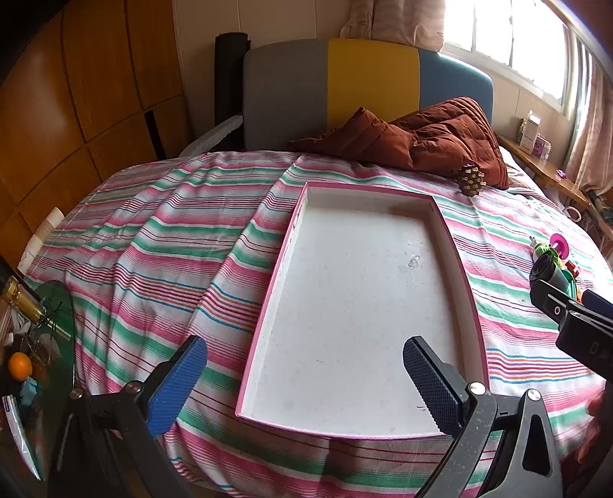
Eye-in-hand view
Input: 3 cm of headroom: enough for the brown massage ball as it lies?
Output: no
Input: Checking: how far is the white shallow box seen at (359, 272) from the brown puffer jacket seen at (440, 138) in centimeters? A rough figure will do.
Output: 40
